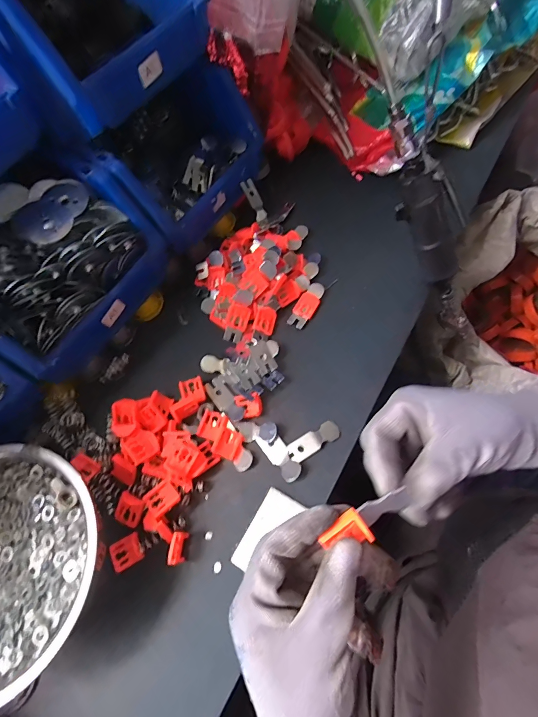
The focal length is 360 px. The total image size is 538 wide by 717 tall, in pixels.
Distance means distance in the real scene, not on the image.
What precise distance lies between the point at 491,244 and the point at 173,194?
49.7 cm

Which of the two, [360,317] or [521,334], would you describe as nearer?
[360,317]

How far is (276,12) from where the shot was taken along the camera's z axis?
424 millimetres

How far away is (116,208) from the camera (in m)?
0.400

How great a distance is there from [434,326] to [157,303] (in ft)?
1.294

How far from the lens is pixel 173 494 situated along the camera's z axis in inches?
13.90

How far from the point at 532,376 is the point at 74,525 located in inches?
24.77

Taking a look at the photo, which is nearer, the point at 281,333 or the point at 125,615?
the point at 125,615

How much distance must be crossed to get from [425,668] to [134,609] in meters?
0.295

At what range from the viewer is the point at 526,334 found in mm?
771

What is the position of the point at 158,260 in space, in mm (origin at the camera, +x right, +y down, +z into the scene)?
(-136, -121, 449)

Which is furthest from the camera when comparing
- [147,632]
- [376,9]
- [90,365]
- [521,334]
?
[521,334]

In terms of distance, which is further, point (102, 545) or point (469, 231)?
point (469, 231)

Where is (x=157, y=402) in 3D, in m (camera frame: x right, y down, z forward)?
(-0.123, 0.049, 0.404)

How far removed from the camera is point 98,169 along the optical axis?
380 millimetres

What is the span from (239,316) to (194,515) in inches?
8.86

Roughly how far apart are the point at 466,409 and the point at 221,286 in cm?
32.0

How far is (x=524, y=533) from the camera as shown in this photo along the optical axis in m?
0.309

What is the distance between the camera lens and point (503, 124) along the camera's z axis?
23.11 inches

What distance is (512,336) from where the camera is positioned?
0.776 m

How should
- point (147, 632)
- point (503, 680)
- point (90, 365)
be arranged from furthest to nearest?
point (90, 365), point (147, 632), point (503, 680)

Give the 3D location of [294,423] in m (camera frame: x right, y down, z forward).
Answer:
(0.027, 0.070, 0.397)

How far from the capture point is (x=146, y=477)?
371mm
